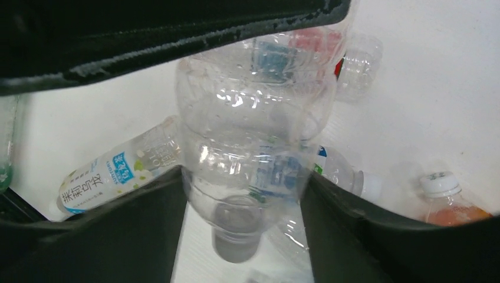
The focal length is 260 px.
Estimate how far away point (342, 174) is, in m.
0.252
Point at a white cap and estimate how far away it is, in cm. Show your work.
Position in the image: (440, 184)
Edge pixels: (437, 173), (443, 196)
Size in pixels = √((443 - 437)² + (196 - 173)²) = 24 px
Real size ≈ 2.4 cm
Distance from the camera = focal length × real size / size in pixels = 260 × 2.4 / 24 = 26.0 cm
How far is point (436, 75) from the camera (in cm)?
28.3
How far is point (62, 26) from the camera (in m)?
0.045
